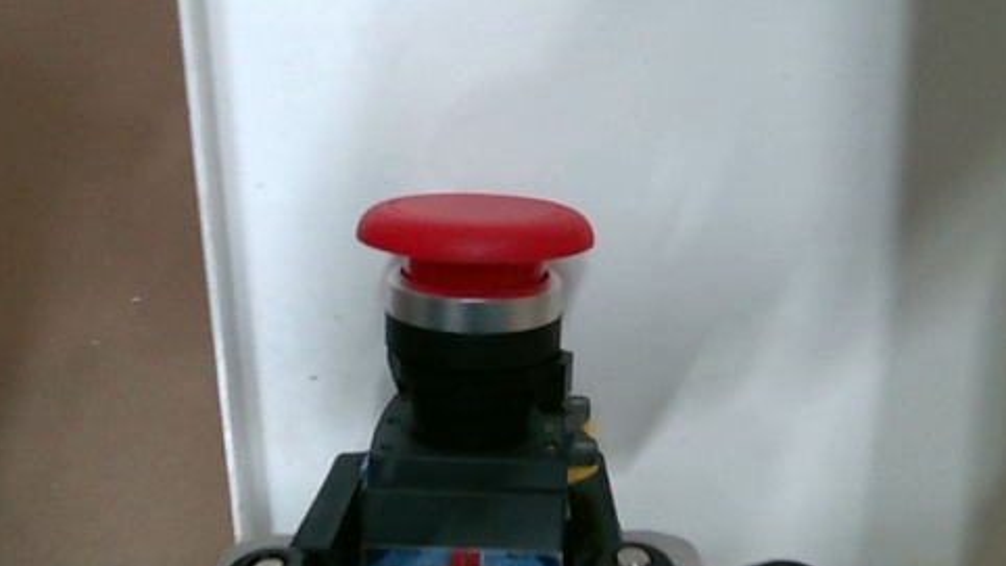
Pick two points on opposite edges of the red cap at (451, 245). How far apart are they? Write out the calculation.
Physical span ≈ 4.2 cm
Endpoints: (368, 245), (591, 245)
Span in pixels = 591 - 368 = 223 px
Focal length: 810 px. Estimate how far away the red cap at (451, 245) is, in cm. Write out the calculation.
Depth = focal length × physical span / span in pixels = 810 × 4.2 / 223 = 15.3 cm
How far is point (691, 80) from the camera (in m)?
0.216
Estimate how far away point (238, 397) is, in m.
0.235
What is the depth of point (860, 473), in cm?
24.2
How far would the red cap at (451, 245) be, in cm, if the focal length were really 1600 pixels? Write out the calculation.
Depth = focal length × physical span / span in pixels = 1600 × 4.2 / 223 = 30.1 cm
